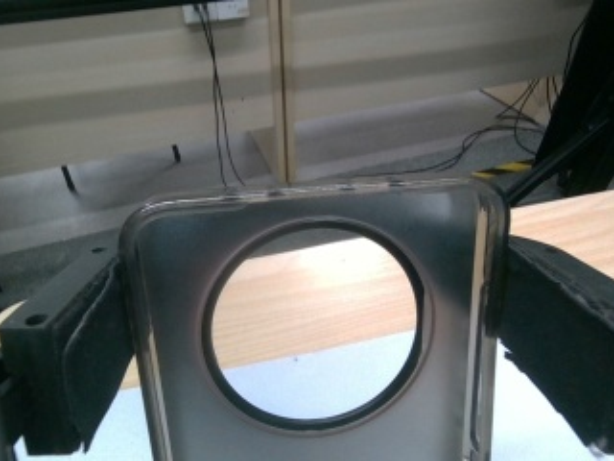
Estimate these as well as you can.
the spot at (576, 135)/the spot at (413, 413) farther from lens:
The spot at (576, 135)
